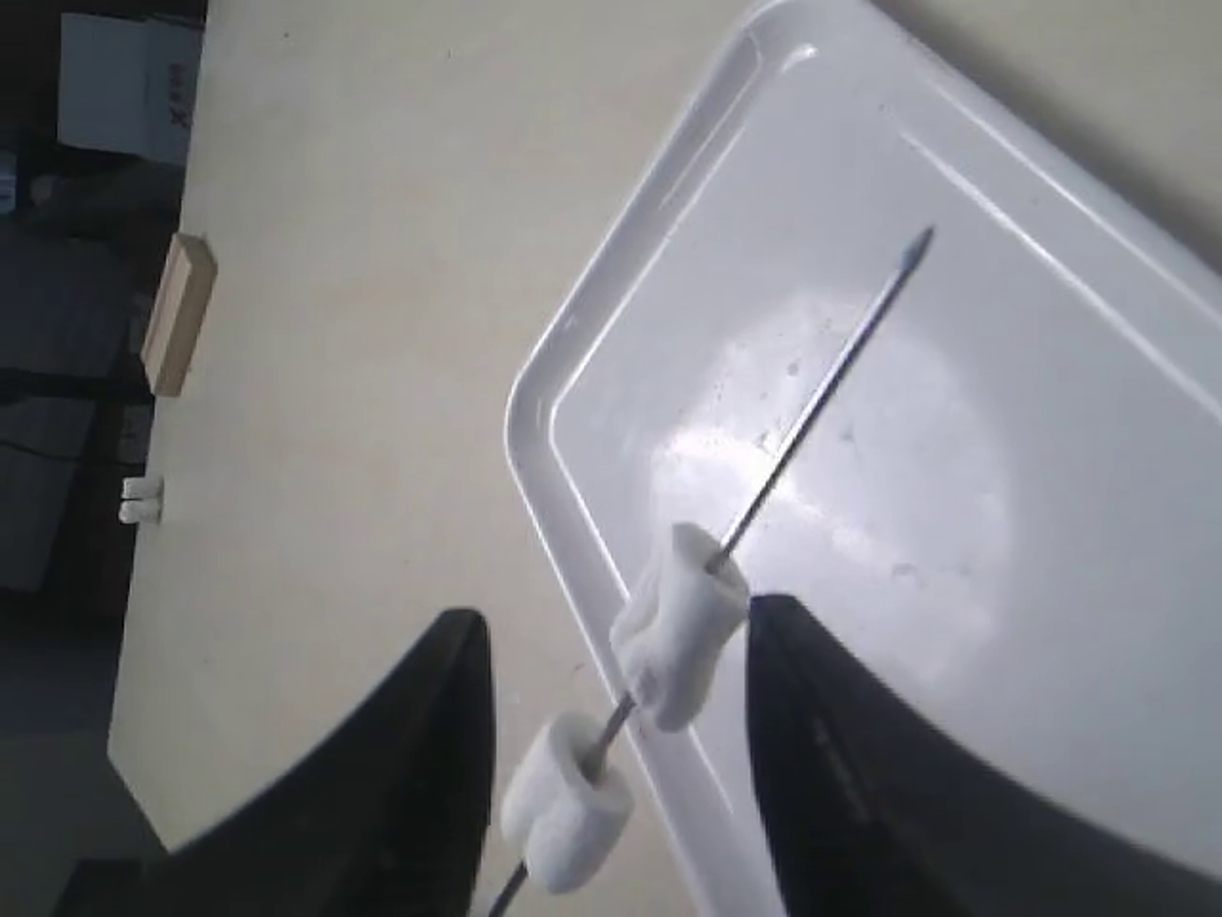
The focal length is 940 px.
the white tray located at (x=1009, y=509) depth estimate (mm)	204
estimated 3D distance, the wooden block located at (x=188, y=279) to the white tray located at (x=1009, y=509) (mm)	639
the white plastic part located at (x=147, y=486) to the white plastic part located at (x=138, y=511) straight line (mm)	22
